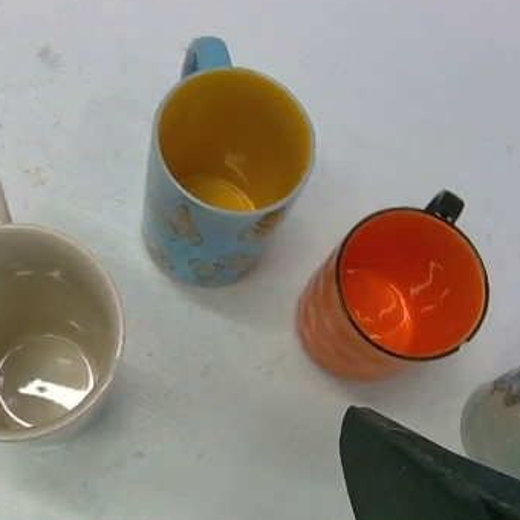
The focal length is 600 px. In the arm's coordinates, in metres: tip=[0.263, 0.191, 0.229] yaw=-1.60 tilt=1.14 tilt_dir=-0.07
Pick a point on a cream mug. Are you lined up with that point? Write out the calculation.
Cream mug: at (14, 332)
Going straight down, the gripper lands at: (133, 472)
Error right in the image ≈ -0.071 m
Error up in the image ≈ 0.077 m
Image right, in the arm's axes = (cos(yaw), sin(yaw)) = (cos(-1.60), sin(-1.60)) = (-0.029, -1.000)
Image up, in the arm's axes = (-sin(yaw), cos(yaw)) = (1.000, -0.029)
Move = error right · image right + error up · image up = -0.071 · (-0.029, -1.000) + 0.077 · (1.000, -0.029) = (0.079, 0.069) m
Target = tip + move = (0.263, 0.191) + (0.079, 0.069) = (0.342, 0.260) m
Distance to move = √(0.079² + 0.069²) = 0.105 m
Lined up (within 0.02 m)? 0.105 ≥ 0.02, so no
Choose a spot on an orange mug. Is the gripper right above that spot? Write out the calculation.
Orange mug: at (393, 291)
Going straight down, the gripper lands at: (133, 472)
Error right in the image ≈ 0.172 m
Error up in the image ≈ 0.119 m
Image right, in the arm's axes = (cos(yaw), sin(yaw)) = (cos(-1.60), sin(-1.60)) = (-0.029, -1.000)
Image up, in the arm's axes = (-sin(yaw), cos(yaw)) = (1.000, -0.029)
Move = error right · image right + error up · image up = 0.172 · (-0.029, -1.000) + 0.119 · (1.000, -0.029) = (0.114, -0.175) m
Target = tip + move = (0.263, 0.191) + (0.114, -0.175) = (0.377, 0.016) m
Distance to move = √(0.114² + (-0.175)²) = 0.209 m
Lined up (within 0.02 m)? 0.209 ≥ 0.02, so no
